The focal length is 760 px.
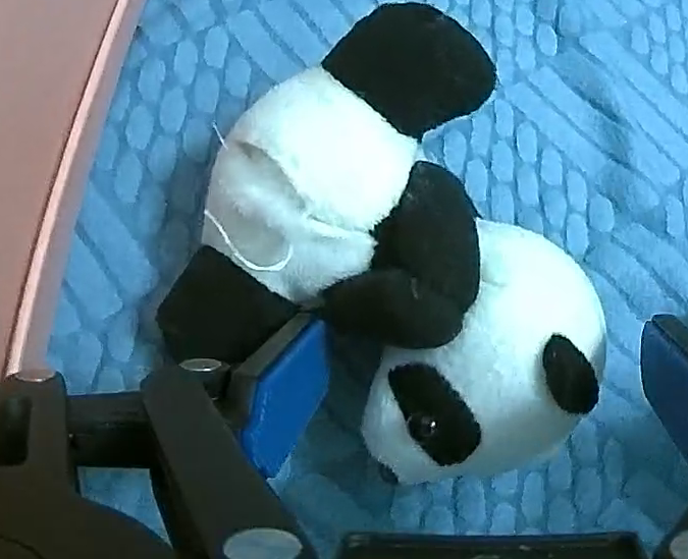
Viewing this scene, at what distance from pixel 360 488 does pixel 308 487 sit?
13 millimetres

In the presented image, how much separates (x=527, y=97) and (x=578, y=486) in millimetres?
127

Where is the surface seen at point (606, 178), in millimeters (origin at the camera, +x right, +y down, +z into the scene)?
(87, -33, 241)

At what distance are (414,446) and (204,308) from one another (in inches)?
2.05

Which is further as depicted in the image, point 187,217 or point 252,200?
point 187,217

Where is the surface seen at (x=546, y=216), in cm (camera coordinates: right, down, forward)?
(6.3, -1.9, 23.2)

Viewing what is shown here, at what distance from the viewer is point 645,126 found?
0.252 metres

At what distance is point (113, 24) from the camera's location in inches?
7.08

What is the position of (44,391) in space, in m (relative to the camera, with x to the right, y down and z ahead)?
(-0.041, 0.016, 0.098)

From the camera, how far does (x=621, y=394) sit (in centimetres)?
21.6

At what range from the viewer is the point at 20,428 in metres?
0.096

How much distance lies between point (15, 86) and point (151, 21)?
0.344 ft

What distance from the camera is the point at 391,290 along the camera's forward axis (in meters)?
0.145

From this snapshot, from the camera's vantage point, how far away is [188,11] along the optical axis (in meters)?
0.222

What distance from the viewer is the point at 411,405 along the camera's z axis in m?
0.156

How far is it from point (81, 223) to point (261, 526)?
0.471ft

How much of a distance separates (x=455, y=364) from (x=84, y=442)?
80mm

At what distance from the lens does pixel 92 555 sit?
0.066m

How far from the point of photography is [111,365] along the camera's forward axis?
0.617 ft
